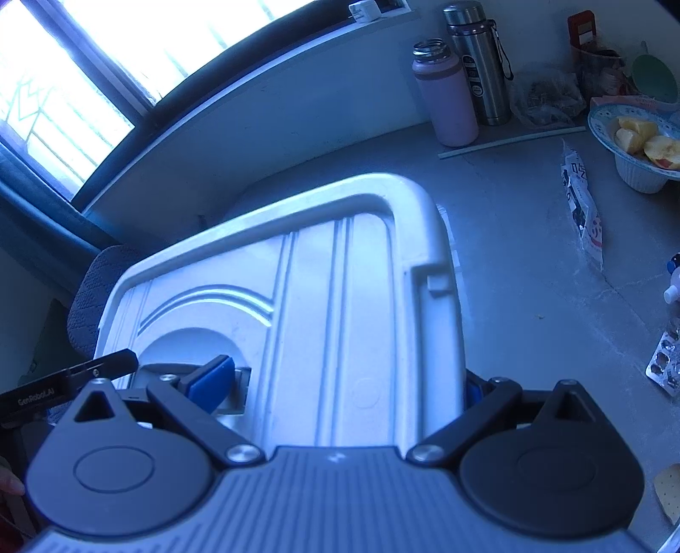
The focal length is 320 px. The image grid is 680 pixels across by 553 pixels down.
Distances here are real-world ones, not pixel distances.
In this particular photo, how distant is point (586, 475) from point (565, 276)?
31.8cm

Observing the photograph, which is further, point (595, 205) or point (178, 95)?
point (178, 95)

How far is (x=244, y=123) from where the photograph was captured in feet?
1.879

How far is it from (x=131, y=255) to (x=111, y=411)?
2.630 feet

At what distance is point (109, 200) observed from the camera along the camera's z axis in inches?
26.25

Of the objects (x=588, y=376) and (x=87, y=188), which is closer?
(x=588, y=376)

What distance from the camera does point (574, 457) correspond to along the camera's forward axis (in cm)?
4.7

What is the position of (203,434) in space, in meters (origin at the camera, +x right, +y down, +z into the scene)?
(-0.032, 0.032, 0.062)

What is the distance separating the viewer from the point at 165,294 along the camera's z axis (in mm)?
180

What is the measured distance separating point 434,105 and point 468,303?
323 mm

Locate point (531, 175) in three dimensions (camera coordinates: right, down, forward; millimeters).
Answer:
(267, -170, 374)

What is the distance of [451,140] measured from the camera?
46.6 cm

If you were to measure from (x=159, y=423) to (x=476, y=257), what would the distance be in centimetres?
35.8

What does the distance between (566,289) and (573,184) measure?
0.150 m

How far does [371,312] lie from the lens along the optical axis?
119 mm

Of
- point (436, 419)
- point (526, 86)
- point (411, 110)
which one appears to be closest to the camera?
point (436, 419)

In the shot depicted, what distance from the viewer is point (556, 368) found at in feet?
0.816

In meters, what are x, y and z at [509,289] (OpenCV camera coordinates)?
(0.180, -0.005, 0.314)

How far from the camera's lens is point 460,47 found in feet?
1.218

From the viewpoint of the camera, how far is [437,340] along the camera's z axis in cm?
10.1

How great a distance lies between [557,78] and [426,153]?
299mm

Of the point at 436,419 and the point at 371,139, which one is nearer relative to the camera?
the point at 436,419

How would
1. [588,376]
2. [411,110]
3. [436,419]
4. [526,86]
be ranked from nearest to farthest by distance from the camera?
[436,419]
[588,376]
[526,86]
[411,110]
